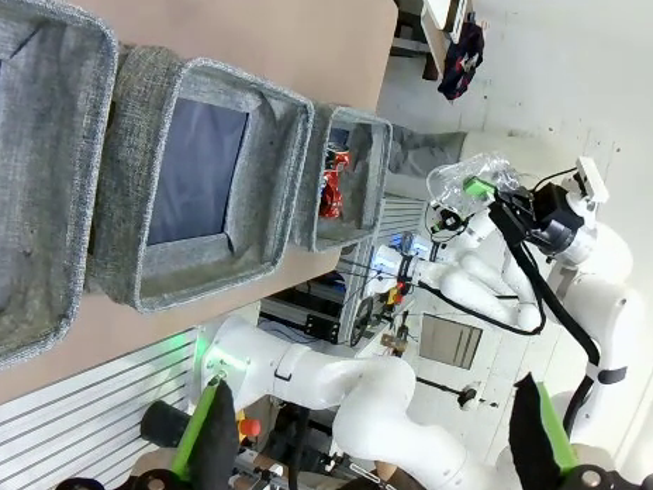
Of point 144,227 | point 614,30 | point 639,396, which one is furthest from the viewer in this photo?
point 639,396

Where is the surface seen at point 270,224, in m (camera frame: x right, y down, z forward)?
(-0.071, -0.026, 0.652)

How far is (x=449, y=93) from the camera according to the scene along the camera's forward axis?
295.7 cm

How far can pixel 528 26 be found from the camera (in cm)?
370.0

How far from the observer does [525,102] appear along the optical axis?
12.304ft

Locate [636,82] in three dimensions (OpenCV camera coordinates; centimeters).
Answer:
(247.3, -132.9, 342.7)

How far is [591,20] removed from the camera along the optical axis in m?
3.131

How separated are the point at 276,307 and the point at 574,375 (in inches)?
104.16

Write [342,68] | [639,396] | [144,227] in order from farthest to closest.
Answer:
1. [639,396]
2. [342,68]
3. [144,227]

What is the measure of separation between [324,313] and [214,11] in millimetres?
1782

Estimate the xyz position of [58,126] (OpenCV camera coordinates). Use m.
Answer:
(-0.187, -0.084, 0.316)

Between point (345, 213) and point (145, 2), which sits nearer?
point (145, 2)

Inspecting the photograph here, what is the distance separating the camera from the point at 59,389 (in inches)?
24.21

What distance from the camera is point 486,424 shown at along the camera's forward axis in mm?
3790

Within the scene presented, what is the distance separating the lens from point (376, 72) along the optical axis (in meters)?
1.024

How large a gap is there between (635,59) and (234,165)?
4068 mm

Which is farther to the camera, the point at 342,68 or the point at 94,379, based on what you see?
the point at 342,68

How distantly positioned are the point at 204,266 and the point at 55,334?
29.5 cm

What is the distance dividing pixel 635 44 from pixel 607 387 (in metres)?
3.668

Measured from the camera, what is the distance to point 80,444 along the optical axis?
0.675m

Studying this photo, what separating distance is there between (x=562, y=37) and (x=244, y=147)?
3.935 m

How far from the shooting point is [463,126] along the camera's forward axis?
3.913 meters

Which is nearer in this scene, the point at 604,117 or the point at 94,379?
the point at 94,379
